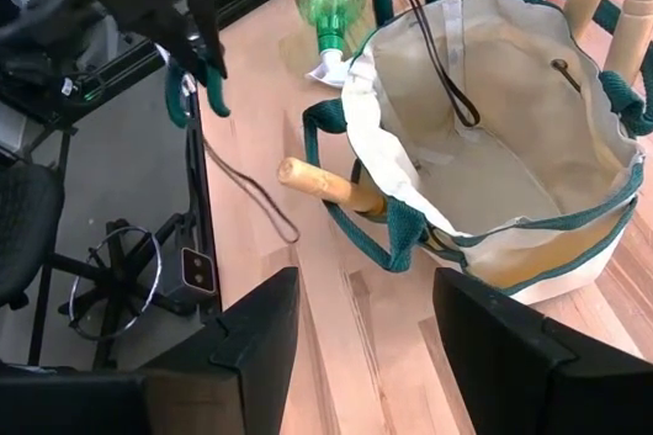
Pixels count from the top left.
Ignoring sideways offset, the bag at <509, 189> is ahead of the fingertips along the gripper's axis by 23.4cm.
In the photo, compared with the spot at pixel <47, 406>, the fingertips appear higher.
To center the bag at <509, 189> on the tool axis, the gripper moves 14.0cm right and 4.6cm down.
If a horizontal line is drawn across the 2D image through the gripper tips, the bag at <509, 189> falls above it.
